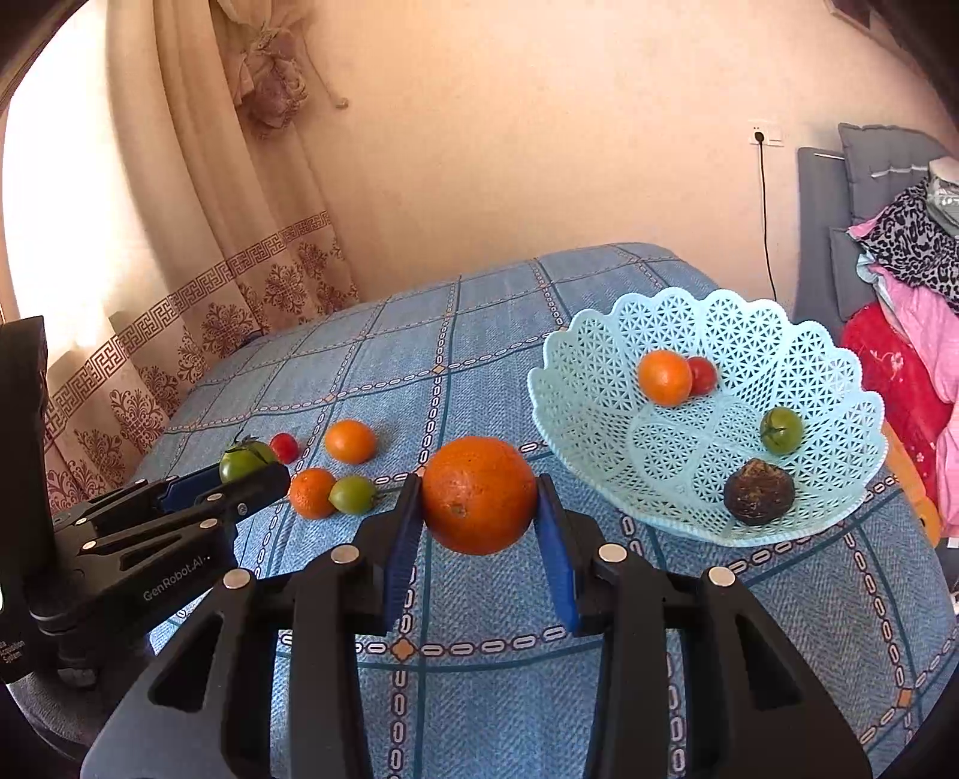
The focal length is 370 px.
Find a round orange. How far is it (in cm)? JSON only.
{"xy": [478, 482], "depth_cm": 10.5}
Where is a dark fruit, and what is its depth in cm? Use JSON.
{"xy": [760, 491], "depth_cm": 12.7}
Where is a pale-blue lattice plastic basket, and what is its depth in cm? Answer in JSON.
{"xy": [660, 464], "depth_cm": 19.4}
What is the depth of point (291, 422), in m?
0.363
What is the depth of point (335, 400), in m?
0.372
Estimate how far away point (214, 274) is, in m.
0.607
